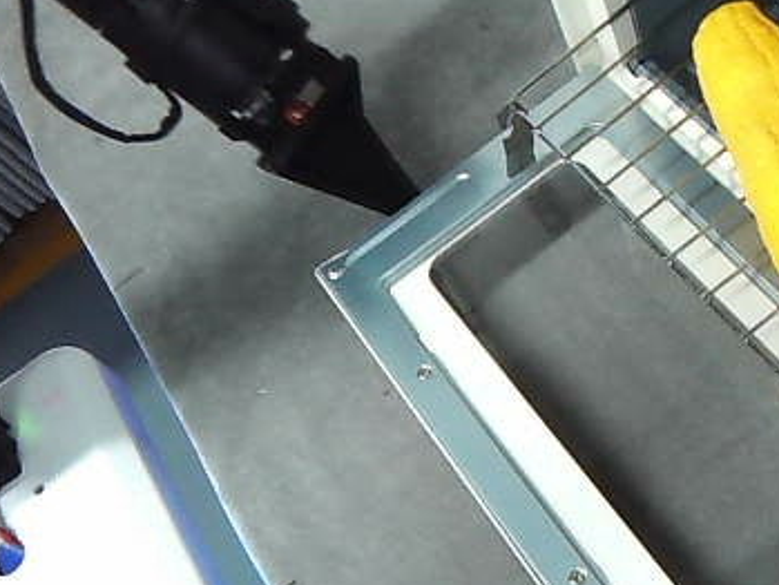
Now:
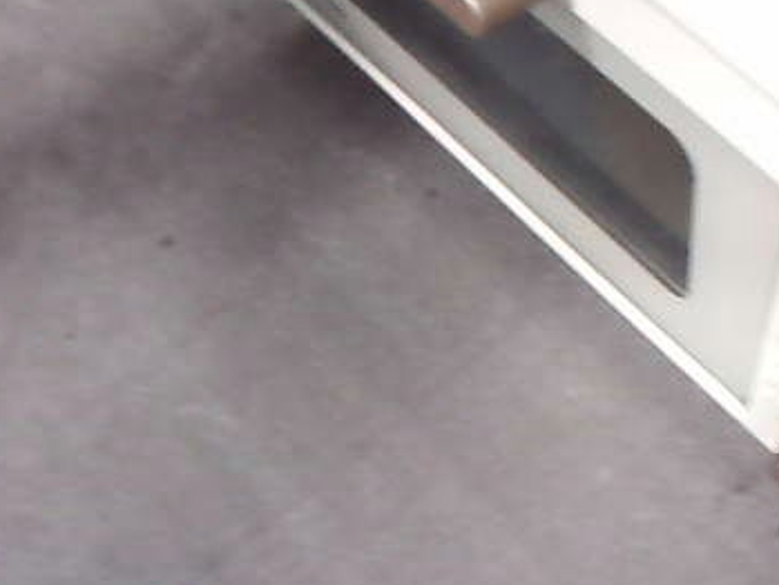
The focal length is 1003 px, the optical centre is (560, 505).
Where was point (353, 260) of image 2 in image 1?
[645, 331]
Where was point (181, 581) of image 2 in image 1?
out of view
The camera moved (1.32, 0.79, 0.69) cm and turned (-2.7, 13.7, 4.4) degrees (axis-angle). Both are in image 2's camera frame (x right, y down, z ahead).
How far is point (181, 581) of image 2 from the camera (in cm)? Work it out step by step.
In image 1: out of view, so can't triangulate
Estimated depth ~ 40.2 cm
